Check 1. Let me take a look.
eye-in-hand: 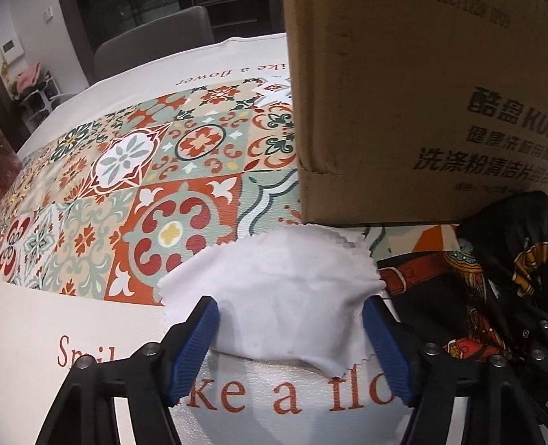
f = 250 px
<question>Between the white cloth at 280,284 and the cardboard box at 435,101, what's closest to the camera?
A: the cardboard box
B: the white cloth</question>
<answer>A: the cardboard box</answer>
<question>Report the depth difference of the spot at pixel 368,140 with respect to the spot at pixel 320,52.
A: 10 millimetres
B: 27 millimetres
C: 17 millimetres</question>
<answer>B: 27 millimetres</answer>
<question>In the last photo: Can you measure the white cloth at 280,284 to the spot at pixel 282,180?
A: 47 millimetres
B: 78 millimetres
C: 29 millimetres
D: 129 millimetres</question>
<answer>B: 78 millimetres</answer>
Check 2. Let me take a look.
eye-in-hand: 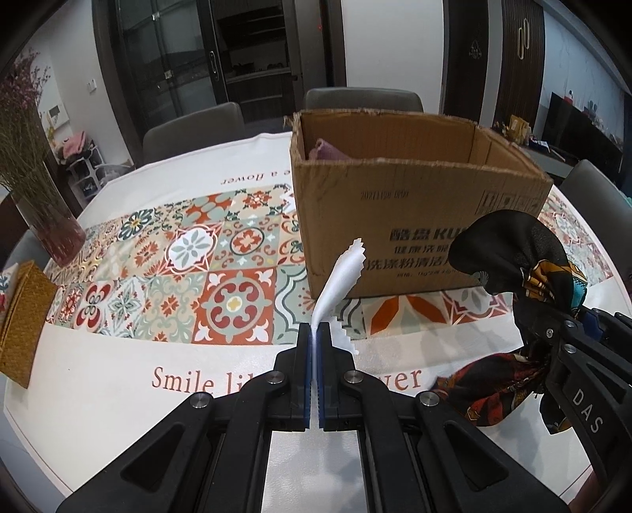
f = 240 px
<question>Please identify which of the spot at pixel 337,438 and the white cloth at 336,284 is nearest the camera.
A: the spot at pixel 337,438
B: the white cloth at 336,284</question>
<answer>B: the white cloth at 336,284</answer>
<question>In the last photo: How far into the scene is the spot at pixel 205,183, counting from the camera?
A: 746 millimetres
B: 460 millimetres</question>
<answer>B: 460 millimetres</answer>
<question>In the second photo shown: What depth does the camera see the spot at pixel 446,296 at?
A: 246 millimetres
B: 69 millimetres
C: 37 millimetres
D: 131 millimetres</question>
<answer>A: 246 millimetres</answer>
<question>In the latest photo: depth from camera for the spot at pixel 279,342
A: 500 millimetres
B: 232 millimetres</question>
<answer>B: 232 millimetres</answer>
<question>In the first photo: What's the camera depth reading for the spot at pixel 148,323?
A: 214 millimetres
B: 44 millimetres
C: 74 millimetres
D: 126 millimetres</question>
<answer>D: 126 millimetres</answer>
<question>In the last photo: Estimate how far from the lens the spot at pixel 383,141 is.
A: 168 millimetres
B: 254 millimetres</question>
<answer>B: 254 millimetres</answer>
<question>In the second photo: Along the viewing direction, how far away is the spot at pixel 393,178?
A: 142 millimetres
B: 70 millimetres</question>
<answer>A: 142 millimetres</answer>
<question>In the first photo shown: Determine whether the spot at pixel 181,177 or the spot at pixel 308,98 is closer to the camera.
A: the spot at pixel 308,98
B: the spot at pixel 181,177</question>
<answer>A: the spot at pixel 308,98</answer>
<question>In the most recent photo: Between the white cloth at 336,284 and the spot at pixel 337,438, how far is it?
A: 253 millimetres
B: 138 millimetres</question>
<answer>B: 138 millimetres</answer>
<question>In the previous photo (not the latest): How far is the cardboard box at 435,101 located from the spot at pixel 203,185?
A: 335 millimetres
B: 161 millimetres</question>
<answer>B: 161 millimetres</answer>
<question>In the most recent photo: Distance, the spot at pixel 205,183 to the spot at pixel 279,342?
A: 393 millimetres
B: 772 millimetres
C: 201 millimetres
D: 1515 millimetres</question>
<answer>A: 393 millimetres</answer>
